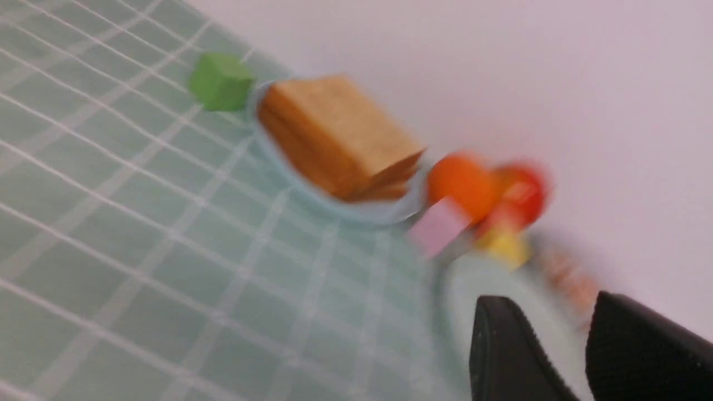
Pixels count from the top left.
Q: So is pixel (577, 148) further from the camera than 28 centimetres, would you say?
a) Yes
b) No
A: a
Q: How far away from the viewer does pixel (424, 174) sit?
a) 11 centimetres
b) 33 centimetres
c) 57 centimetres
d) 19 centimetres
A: c
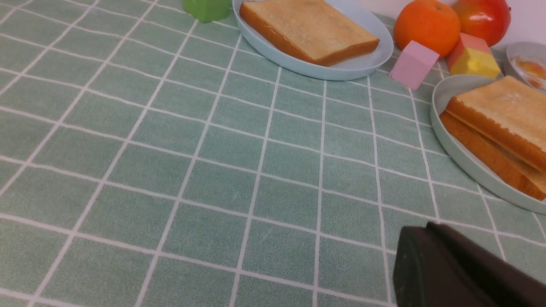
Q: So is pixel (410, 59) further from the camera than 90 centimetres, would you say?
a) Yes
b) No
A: b
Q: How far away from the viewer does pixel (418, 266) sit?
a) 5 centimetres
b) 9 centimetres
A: b
